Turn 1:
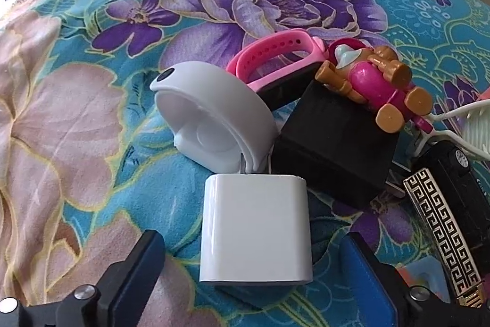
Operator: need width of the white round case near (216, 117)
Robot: Roughly 2.3 inches.
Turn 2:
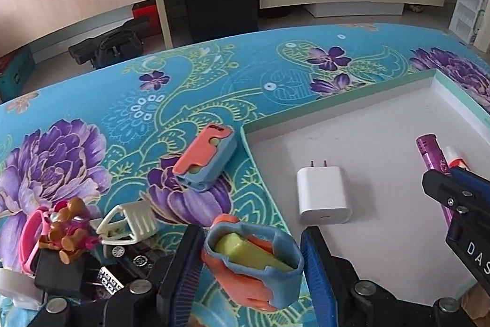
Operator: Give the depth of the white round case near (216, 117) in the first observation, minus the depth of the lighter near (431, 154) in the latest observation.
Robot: -3.1 inches.
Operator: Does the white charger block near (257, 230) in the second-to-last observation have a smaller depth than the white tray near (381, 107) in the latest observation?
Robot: Yes.
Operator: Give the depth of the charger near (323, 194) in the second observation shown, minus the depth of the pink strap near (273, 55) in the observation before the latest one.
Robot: 2.0 inches.
